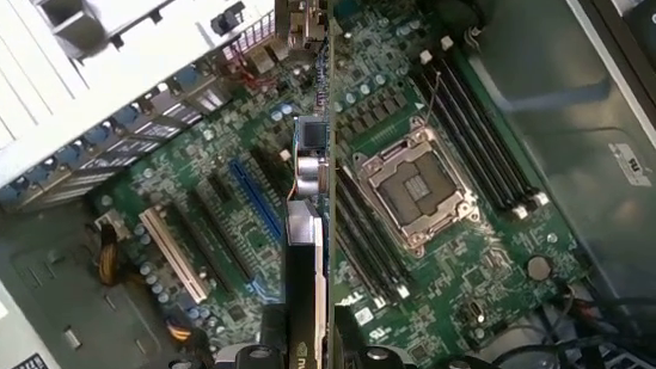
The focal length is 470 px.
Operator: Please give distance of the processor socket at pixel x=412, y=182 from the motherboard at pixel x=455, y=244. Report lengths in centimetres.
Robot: ~6.4 cm
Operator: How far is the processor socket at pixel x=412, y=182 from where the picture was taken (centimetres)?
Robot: ~38.7 cm
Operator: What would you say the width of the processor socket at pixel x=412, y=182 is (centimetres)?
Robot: ~7.4 cm
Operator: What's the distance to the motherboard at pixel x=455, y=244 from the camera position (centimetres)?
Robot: ~39.1 cm
